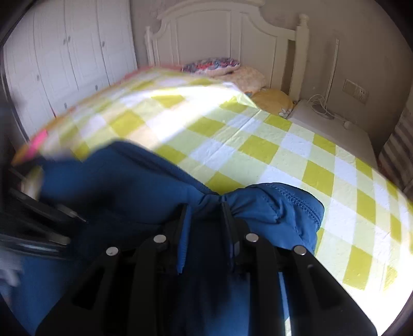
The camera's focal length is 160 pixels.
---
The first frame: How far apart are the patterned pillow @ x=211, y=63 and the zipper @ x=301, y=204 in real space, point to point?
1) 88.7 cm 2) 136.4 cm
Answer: 1)
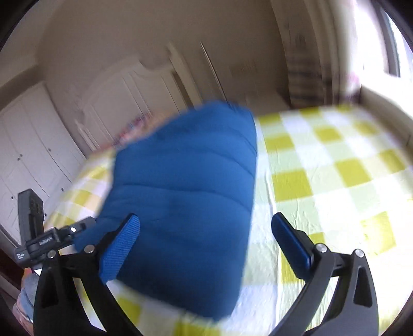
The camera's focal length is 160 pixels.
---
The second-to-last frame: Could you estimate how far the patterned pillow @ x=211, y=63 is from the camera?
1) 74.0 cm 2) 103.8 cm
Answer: 1)
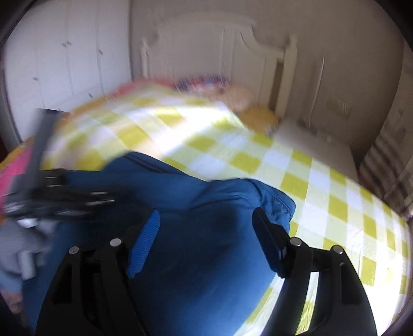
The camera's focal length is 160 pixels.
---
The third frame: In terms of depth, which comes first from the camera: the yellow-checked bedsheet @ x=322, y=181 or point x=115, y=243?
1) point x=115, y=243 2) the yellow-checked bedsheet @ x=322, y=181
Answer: 1)
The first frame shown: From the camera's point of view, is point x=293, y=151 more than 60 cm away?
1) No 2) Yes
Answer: 1)
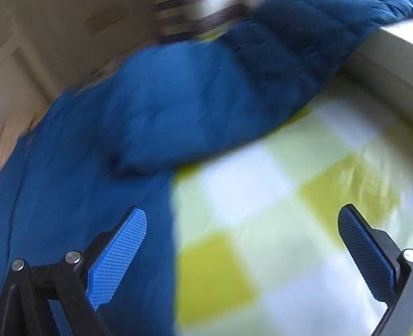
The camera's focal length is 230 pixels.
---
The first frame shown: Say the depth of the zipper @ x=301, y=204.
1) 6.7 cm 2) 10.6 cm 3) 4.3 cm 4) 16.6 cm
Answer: 2)
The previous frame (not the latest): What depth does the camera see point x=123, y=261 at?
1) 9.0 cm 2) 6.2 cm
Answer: 2)
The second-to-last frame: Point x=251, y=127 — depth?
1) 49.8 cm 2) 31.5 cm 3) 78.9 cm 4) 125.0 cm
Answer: 3)
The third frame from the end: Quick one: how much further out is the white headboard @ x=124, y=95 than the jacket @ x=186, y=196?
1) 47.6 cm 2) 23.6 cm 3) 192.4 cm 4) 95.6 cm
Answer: 4)
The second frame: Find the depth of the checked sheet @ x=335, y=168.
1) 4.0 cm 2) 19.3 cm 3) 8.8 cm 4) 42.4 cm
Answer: 2)
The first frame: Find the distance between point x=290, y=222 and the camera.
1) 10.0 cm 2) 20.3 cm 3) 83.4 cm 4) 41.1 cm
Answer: 1)
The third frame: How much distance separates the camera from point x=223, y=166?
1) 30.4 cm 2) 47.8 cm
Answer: 1)
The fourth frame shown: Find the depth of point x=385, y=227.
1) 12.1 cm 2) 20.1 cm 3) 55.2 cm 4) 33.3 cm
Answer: 1)
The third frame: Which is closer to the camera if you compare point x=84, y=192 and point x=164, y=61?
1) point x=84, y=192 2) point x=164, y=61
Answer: 1)
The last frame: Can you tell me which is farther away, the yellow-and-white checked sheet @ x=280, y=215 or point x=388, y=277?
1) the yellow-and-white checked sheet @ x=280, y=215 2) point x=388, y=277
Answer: 1)
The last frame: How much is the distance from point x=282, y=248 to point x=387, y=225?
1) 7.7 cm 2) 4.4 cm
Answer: 1)
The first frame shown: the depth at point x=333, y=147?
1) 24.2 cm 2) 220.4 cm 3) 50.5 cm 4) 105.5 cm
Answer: 1)
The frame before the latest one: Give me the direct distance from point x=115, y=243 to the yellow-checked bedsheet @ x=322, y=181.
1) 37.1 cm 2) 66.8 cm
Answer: 1)
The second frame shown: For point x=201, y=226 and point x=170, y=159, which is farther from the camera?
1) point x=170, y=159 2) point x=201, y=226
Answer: 1)
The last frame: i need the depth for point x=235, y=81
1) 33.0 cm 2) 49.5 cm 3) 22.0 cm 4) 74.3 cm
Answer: 3)
